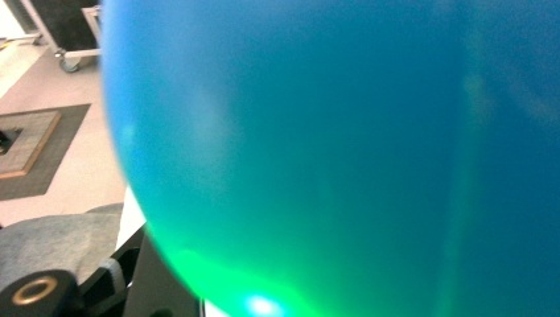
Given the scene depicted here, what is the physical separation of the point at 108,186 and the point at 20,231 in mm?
857

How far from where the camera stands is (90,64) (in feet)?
5.884

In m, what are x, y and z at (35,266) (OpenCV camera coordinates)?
(-0.218, 0.097, 0.254)

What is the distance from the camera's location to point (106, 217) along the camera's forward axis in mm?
304

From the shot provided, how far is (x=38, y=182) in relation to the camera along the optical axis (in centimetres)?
108.2

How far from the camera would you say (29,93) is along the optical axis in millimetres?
1565

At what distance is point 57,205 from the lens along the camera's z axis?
1001 millimetres

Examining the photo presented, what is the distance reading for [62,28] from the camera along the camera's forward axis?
1.604m

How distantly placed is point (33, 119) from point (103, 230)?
58.13 inches

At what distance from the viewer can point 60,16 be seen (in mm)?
1571

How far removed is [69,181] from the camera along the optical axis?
1.082 m

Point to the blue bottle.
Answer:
(344, 144)

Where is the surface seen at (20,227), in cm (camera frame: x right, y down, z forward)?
(-25.8, 6.9, 28.3)

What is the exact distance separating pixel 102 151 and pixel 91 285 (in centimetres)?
132.3

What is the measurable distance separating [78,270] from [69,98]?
1.610 meters

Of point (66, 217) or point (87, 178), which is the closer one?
point (66, 217)

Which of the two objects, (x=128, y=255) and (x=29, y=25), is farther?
(x=29, y=25)

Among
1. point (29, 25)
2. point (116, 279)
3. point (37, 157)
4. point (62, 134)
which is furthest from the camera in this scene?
point (29, 25)
